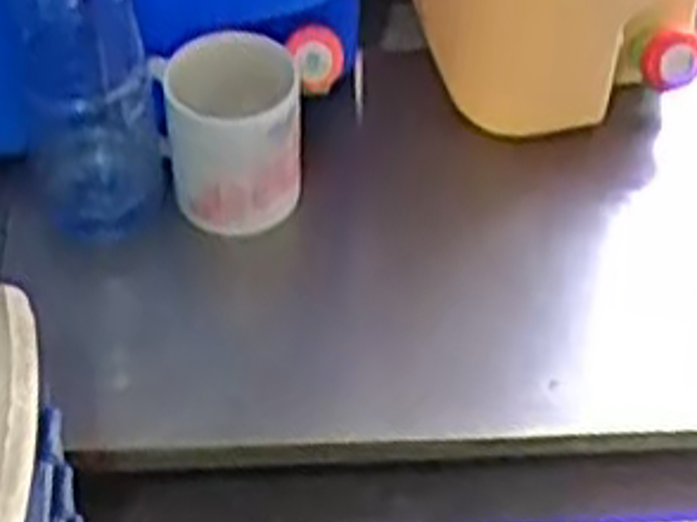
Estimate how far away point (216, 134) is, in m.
0.875
